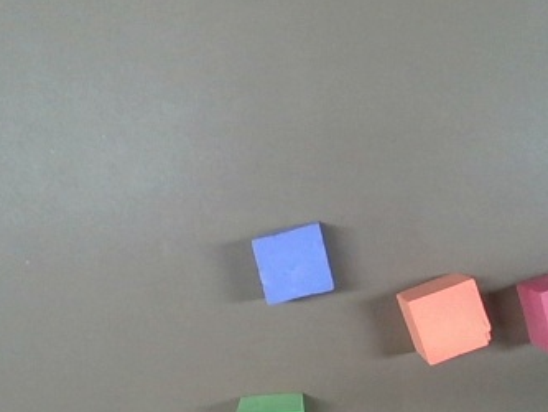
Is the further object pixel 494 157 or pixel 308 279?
pixel 494 157

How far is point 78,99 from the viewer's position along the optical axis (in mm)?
608

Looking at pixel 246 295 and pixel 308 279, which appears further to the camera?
pixel 246 295

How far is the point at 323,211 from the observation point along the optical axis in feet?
1.971

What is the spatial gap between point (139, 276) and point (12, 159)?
6.32 inches

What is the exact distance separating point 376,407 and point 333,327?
0.295 ft

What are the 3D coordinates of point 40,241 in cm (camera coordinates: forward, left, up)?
(60.9, 22.2, -3.4)

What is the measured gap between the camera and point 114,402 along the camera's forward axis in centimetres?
60.7

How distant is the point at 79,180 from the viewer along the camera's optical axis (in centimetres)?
60.8

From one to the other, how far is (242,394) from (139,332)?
117 mm

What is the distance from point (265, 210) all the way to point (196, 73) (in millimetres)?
139

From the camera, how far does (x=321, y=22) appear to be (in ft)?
1.971

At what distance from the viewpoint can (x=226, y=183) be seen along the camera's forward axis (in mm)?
604

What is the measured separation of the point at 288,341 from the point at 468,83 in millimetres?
291

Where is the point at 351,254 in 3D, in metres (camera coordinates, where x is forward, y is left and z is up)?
(0.600, -0.073, -0.046)

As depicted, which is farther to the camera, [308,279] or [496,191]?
[496,191]

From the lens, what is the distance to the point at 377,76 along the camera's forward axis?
59.9cm

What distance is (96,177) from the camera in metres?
0.607

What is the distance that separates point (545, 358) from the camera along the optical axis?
59.3 cm

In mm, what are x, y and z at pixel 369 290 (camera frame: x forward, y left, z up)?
(599, -90, -81)

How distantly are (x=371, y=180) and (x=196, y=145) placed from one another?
0.165 meters
